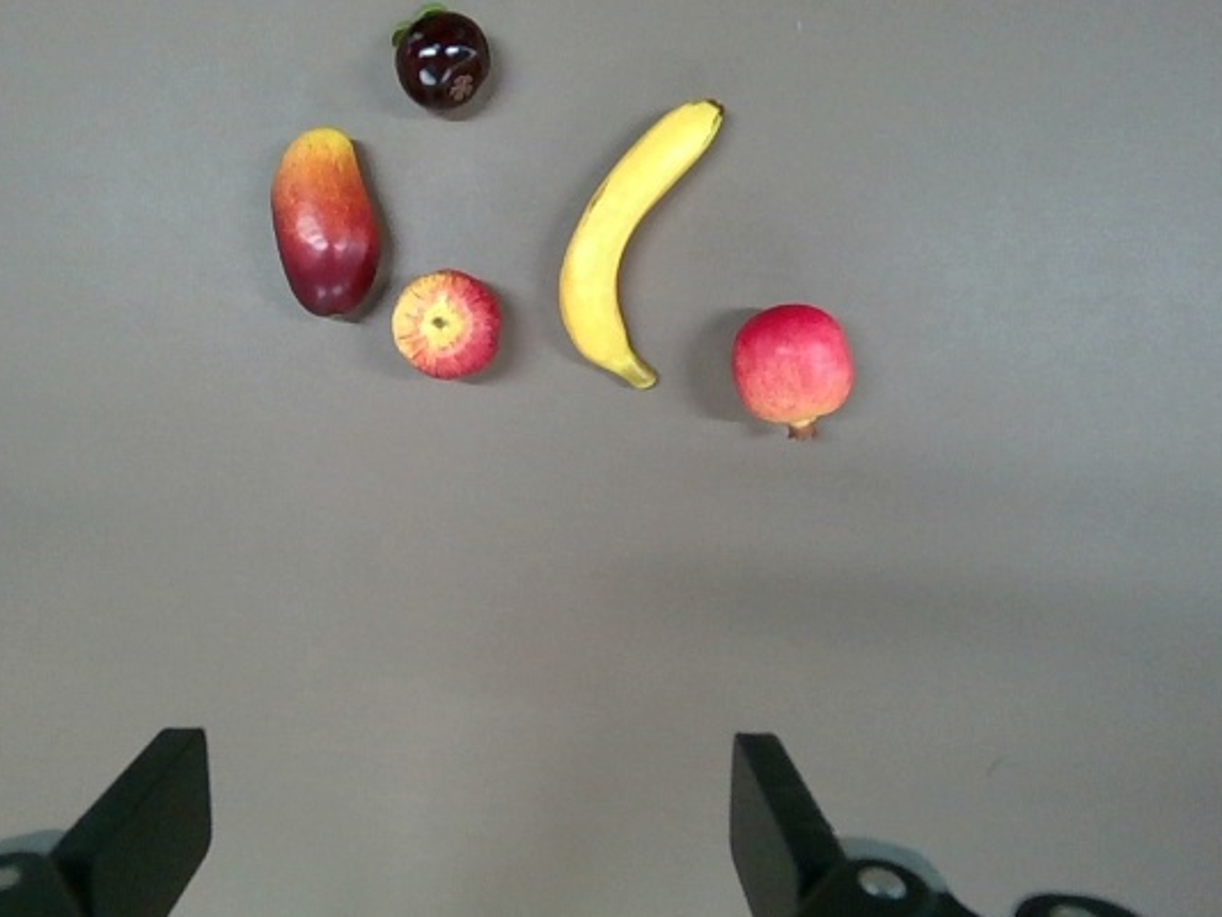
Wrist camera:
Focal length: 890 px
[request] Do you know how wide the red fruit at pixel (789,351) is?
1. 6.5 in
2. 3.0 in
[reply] 2. 3.0 in
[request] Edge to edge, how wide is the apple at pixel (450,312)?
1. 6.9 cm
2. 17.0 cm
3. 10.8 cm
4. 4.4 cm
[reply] 1. 6.9 cm
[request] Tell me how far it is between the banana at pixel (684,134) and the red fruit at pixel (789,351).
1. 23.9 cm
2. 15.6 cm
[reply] 2. 15.6 cm
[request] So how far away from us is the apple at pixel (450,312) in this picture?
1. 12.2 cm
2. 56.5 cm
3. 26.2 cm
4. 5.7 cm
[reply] 2. 56.5 cm
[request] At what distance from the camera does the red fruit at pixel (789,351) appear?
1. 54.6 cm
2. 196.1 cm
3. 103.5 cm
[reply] 1. 54.6 cm
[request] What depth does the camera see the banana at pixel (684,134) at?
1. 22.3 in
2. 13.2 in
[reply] 1. 22.3 in
